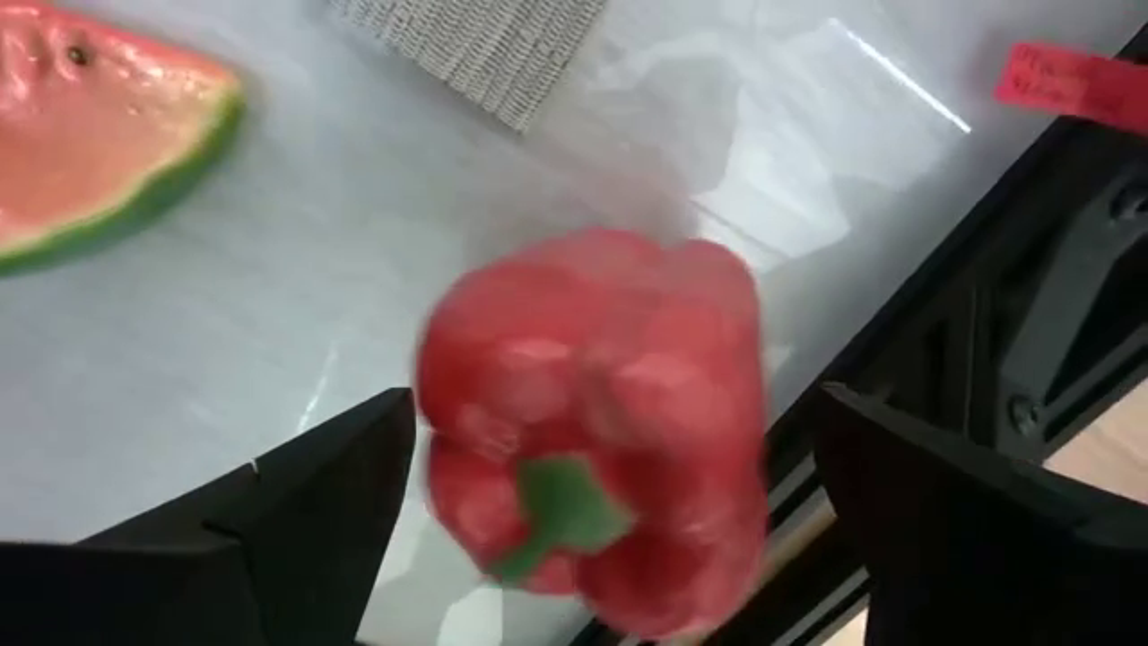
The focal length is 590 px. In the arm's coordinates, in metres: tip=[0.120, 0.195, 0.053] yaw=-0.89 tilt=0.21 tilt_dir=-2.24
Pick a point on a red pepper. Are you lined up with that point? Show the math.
Red pepper: pixel (592, 422)
Where the gripper would land: (626, 419)
Gap right in the image ≈ -0.008 m
Gap up in the image ≈ 0.008 m
Image right, in the arm's axes = (cos(yaw), sin(yaw)) = (cos(-0.89), sin(-0.89)) = (0.629, -0.777)
Image up, in the arm's axes = (-sin(yaw), cos(yaw)) = (0.777, 0.629)
Move = gap right × image right + gap up × image up = -0.008 × (0.629, -0.777) + 0.008 × (0.777, 0.629) = (0.001, 0.011) m
Goal = tip + move = (0.120, 0.195) + (0.001, 0.011) = (0.121, 0.206) m
Distance to move = √(0.001² + 0.011²) = 0.011 m
Lined up (within 0.02 m)? 0.011 < 0.02, so yes
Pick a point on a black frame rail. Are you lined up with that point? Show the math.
Black frame rail: pixel (1059, 341)
Where the gripper would land: (626, 419)
Gap right in the image ≈ 0.113 m
Gap up in the image ≈ -0.008 m (as if seen from straight overhead; perspective puts the point's pixel above the landing spot)
Image right, in the arm's axes = (cos(yaw), sin(yaw)) = (cos(-0.89), sin(-0.89)) = (0.629, -0.777)
Image up, in the arm's axes = (-sin(yaw), cos(yaw)) = (0.777, 0.629)
Move = gap right × image right + gap up × image up = 0.113 × (0.629, -0.777) + (-0.008) × (0.777, 0.629) = (0.065, -0.093) m
Goal = tip + move = (0.120, 0.195) + (0.065, -0.093) = (0.185, 0.102) m
Distance to move = √(0.065² + (-0.093)²) = 0.113 m
Lined up (within 0.02 m)? 0.113 ≥ 0.02, so no
